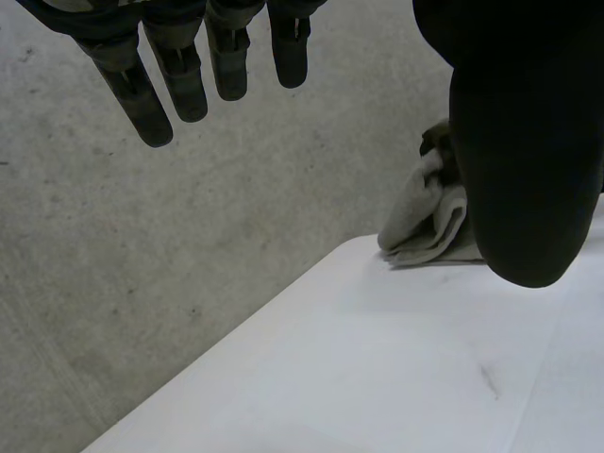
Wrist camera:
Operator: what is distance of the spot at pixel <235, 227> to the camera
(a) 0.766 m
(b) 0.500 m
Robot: a
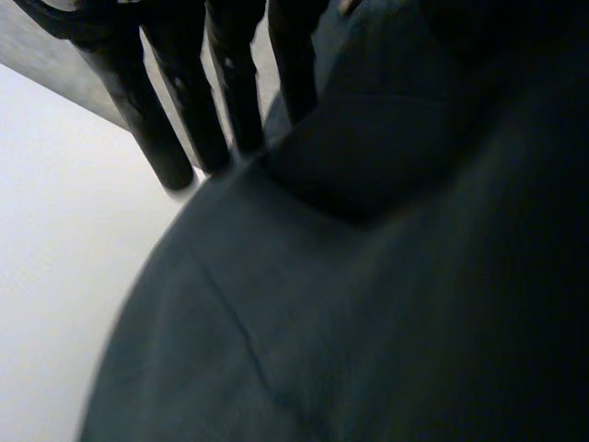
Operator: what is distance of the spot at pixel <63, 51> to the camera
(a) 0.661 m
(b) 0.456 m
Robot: b
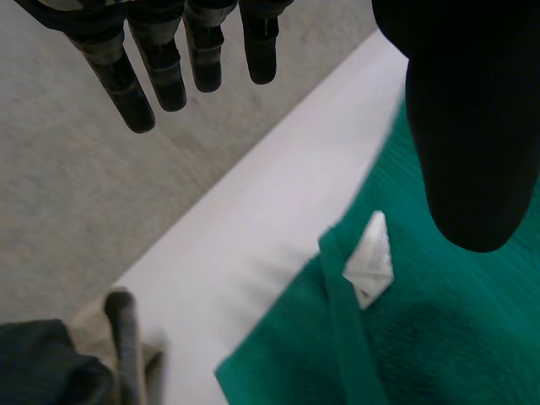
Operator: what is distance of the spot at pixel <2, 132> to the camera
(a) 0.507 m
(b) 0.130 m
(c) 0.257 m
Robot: a
